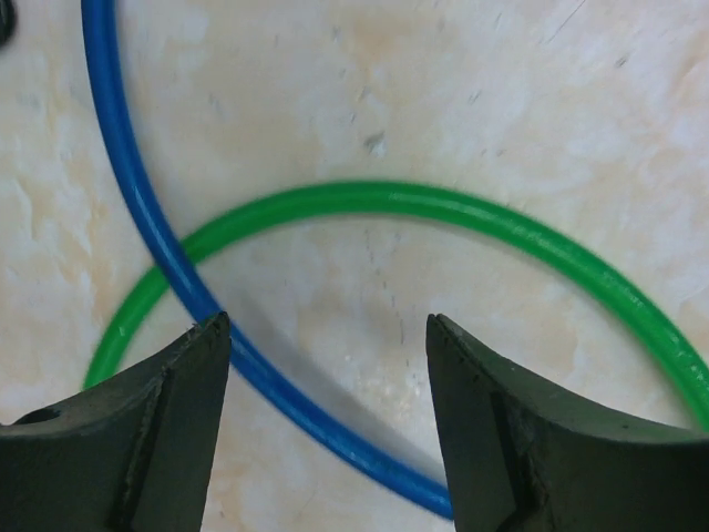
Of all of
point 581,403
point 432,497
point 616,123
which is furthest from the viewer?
point 432,497

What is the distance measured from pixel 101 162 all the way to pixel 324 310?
11.2 cm

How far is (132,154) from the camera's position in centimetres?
18.7

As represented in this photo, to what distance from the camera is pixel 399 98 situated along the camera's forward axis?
18.0 cm

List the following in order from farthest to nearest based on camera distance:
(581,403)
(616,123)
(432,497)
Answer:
(432,497)
(616,123)
(581,403)

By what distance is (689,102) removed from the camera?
0.566 feet

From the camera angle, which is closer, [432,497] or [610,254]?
[610,254]

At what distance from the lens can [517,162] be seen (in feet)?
0.59

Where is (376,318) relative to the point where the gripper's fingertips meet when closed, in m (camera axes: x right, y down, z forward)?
(0.017, 0.002, 0.047)

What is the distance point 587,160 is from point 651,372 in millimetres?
86

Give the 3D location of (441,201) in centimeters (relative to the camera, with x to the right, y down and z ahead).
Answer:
(3.2, -2.4, 17.8)

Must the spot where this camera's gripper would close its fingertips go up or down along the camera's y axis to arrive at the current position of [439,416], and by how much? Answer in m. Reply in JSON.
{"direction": "down", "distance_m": 0.022}

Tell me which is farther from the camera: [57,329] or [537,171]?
[57,329]

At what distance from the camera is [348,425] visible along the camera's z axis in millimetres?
206

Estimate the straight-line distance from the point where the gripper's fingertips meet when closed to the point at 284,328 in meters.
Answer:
0.06

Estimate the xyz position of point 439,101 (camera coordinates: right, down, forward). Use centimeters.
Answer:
(3.1, -6.1, 17.9)

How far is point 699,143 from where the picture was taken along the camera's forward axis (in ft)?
0.57

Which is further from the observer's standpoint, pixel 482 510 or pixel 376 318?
pixel 376 318

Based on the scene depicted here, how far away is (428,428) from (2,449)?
0.18 m

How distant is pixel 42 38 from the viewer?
0.19 metres

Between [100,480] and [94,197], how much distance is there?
163mm

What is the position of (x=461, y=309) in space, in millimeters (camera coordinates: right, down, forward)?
(42, 17, 193)

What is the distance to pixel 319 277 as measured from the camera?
0.639 feet

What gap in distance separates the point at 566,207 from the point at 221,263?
5.39 inches

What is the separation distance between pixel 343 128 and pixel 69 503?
0.15m

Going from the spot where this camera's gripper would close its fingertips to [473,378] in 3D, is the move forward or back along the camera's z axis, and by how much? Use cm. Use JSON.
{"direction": "back", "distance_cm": 4.9}

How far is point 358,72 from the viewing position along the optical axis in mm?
179
